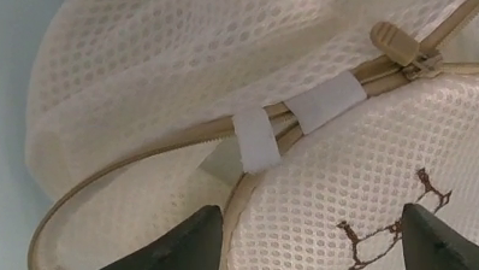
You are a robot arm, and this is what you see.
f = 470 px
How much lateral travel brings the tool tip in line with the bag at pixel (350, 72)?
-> right: 1.5 centimetres
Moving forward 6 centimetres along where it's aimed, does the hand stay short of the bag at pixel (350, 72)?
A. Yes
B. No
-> B
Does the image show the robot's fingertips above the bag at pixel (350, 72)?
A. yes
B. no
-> B
